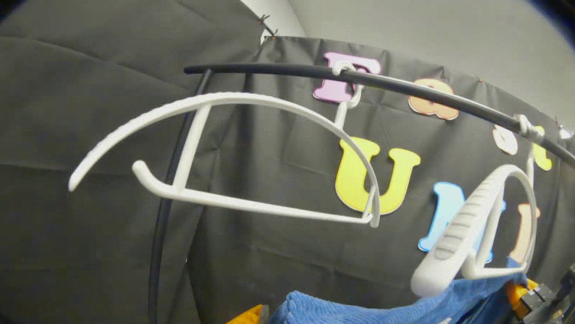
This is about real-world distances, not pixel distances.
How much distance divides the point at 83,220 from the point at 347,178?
0.971 meters

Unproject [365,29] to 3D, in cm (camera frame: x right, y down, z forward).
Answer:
(92.7, -180.6, 219.1)

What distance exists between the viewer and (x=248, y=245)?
0.838 meters

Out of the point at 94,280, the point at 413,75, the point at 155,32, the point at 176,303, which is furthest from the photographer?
the point at 413,75

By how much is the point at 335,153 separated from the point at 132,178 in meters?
0.781

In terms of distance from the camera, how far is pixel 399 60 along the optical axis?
0.992 m

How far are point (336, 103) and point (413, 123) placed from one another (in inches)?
14.04

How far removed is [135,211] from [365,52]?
132.7 cm

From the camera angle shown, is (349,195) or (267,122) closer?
(349,195)

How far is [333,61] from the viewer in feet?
3.468

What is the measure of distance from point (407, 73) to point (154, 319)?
1396 mm

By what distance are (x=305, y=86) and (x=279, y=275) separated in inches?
37.29

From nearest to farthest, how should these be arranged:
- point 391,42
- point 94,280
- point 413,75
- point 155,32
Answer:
point 94,280 → point 155,32 → point 413,75 → point 391,42

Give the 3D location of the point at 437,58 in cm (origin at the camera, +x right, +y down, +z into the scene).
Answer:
(178.6, -145.3, 205.2)

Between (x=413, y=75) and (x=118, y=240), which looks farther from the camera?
(x=413, y=75)

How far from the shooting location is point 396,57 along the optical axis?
39.31 inches

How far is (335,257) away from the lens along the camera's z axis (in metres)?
0.770

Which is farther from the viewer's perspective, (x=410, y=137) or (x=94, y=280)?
(x=410, y=137)

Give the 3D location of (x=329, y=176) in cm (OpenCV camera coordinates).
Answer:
(16.6, 6.2, 90.9)

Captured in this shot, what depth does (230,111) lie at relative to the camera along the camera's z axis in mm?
1028

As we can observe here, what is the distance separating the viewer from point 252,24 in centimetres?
110.9

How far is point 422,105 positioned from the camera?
894 millimetres

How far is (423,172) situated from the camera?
0.818m
